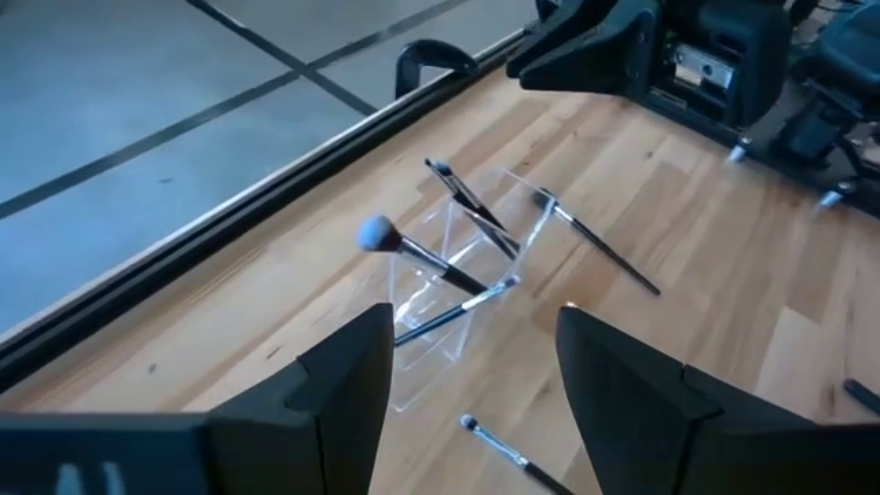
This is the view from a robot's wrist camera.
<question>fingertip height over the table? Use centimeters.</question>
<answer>21.9 cm</answer>
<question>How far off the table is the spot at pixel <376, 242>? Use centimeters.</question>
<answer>10.1 cm</answer>
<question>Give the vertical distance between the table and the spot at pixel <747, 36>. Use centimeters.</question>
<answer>22.8 cm</answer>
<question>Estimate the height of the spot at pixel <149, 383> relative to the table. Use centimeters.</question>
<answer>0.0 cm</answer>
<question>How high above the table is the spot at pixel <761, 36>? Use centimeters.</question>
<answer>23.0 cm</answer>
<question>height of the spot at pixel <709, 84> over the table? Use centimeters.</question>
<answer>19.5 cm</answer>
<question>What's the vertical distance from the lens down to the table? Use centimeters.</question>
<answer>31.6 cm</answer>
